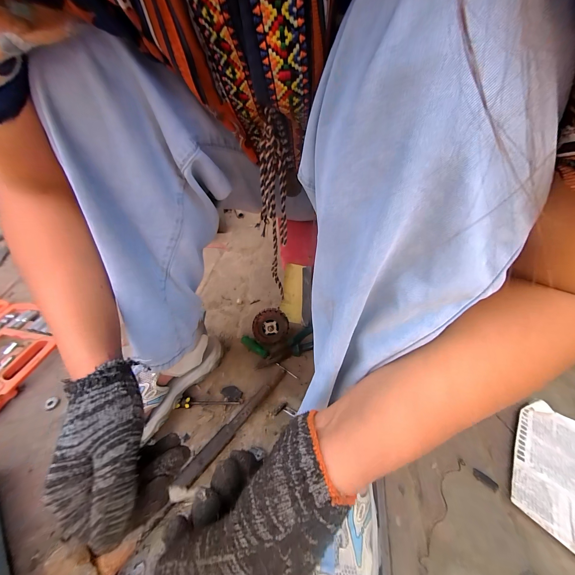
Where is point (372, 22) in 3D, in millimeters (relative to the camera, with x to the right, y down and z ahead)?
(37, -115, 107)

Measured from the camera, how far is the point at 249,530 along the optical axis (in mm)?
129

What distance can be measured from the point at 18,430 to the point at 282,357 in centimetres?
45.6

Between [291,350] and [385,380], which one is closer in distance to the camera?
[385,380]

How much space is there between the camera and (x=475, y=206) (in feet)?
0.374

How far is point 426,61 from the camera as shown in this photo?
0.094 metres

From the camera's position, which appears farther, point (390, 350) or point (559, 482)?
point (559, 482)

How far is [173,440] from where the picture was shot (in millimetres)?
241

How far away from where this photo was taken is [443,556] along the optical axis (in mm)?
309

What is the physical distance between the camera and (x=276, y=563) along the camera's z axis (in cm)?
12.6

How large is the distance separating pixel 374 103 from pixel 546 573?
53.7 cm

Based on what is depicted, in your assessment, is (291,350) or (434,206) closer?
(434,206)

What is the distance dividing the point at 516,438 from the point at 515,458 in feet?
0.117

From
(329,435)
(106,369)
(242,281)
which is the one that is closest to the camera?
(329,435)

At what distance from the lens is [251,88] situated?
19.2 centimetres

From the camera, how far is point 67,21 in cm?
15.2

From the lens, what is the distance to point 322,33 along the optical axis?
0.136 meters

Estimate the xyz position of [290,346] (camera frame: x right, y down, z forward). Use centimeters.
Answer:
(0.6, 12.3, 51.6)

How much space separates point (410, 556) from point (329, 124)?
476 millimetres

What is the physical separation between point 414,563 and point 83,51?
59.1cm

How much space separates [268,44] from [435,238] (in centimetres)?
14.4

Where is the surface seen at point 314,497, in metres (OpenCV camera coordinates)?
(0.015, 0.112, 0.132)

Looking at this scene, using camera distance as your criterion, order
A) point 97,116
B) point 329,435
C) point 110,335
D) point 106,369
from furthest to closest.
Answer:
point 110,335, point 106,369, point 97,116, point 329,435
